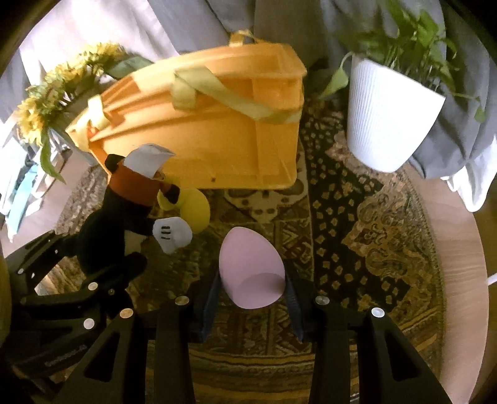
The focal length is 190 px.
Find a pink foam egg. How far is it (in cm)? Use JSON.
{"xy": [251, 265], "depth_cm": 9.9}
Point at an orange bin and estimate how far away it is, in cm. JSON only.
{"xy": [225, 108], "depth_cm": 13.7}
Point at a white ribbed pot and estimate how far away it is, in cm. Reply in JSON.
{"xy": [392, 111], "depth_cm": 15.1}
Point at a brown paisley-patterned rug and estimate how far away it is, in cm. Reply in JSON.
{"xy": [353, 226], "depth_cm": 19.8}
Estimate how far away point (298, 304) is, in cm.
7.8
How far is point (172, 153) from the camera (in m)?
0.137
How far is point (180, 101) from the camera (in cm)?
12.4
